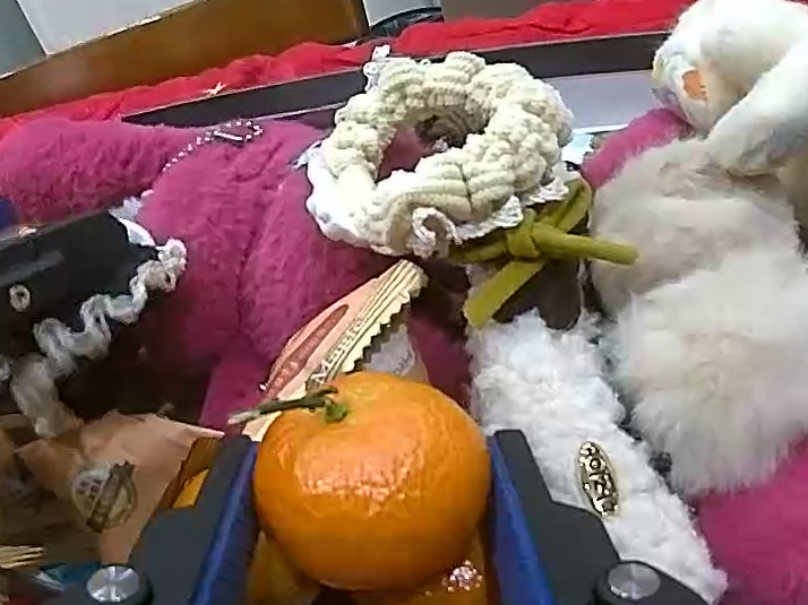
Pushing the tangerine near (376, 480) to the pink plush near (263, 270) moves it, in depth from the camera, farther
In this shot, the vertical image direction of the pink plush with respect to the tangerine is up.
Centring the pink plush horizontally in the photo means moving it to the right.
